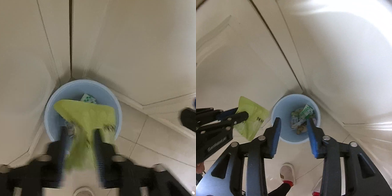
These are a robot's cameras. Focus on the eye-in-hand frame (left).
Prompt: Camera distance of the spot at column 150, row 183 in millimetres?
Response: approximately 60 millimeters

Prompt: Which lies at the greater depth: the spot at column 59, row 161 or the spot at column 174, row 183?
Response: the spot at column 59, row 161

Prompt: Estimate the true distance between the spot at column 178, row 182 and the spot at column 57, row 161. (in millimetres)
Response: approximately 71 millimeters

